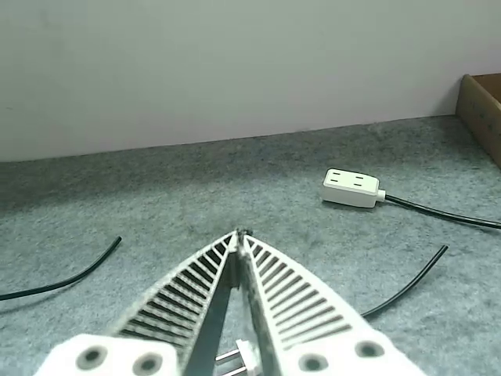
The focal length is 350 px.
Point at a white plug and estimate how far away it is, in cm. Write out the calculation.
Pixel: (343, 187)
Edges: (323, 183), (385, 195)
Size in pixels = sqrt((385 - 323)^2 + (195 - 183)^2) = 63 px
True size ≈ 5.6 cm
Distance = focal length * true size / size in pixels = 350 * 5.6 / 63 = 31.1 cm
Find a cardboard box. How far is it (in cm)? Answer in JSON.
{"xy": [479, 101], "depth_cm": 38.5}
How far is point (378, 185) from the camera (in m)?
0.329
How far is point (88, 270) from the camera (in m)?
0.306
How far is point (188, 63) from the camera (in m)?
0.420
